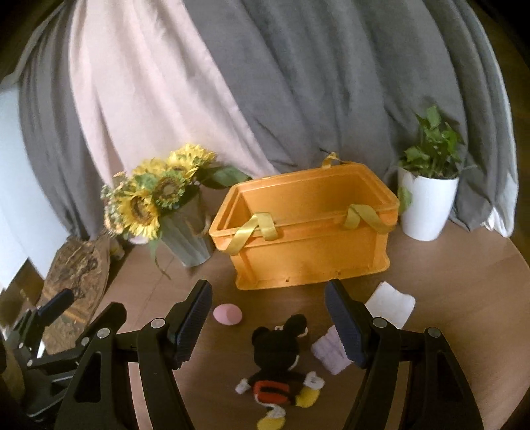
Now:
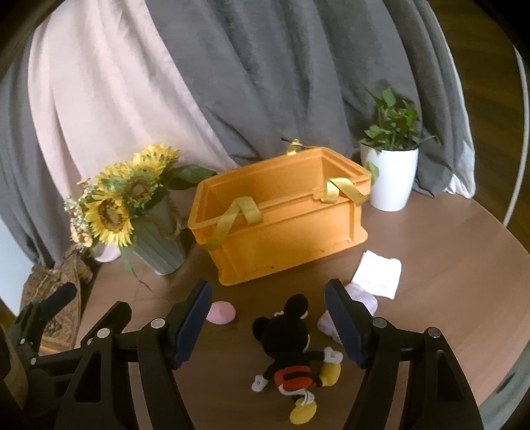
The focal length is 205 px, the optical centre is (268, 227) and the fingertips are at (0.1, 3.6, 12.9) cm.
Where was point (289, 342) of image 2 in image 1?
[277, 358]
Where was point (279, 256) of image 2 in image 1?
[295, 271]
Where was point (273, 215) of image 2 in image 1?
[292, 233]
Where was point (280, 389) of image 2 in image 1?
[255, 398]
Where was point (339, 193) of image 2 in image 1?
[360, 220]
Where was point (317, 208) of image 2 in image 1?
[337, 232]
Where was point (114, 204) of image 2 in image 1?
[144, 202]
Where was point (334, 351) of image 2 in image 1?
[316, 377]
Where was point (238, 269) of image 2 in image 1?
[254, 276]
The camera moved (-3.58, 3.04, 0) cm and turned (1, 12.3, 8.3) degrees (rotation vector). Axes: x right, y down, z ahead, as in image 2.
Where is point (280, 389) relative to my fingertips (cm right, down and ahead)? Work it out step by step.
In image 1: (255, 398)
Lens distortion: significant, but it mostly cancels in the depth
Without the rotation = (255, 398) rotated by (-1, -12.3, -8.3) degrees = (236, 412)
Shift in x = 236 - 280 = -44 px
Pixels from centre = 236 - 268 = -32 px
Depth = (focal length * move right - pixels from centre * move ahead) / shift = (205 * (-3.58) - (-32) * 0) / (-44) = (-733.9 - 0) / (-44) = -733.9 / (-44) = 16.7 cm
Right of the camera: about 1.3 cm
Down from the camera: about 17.2 cm
Offset = (right, down, depth) - fingertips = (1.3, 17.2, 16.7) - (0.1, 3.6, 12.9) = (1.2, 13.6, 3.8) cm
Between the fingers? no
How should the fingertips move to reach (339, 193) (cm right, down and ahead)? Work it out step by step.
In image 1: (360, 220)
Lens distortion: too large to triangulate
Depth: about 27.7 cm
Right of the camera: about 10.1 cm
Down from the camera: about -4.9 cm
Offset = (right, down, depth) - fingertips = (10.1, -4.9, 27.7) - (0.1, 3.6, 12.9) = (10.0, -8.5, 14.8) cm
Between the fingers? no
